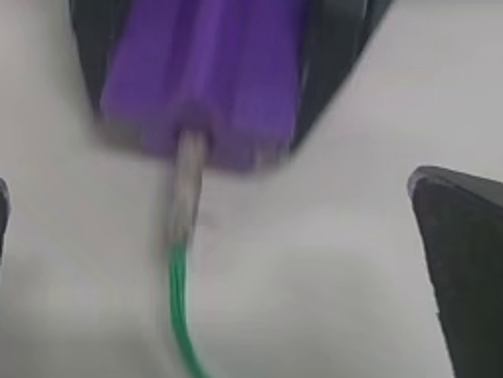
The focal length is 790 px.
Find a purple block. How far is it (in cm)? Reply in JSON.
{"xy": [204, 62], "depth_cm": 12.0}
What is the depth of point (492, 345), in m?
0.08
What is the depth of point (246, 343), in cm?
12.0
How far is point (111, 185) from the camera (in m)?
0.13
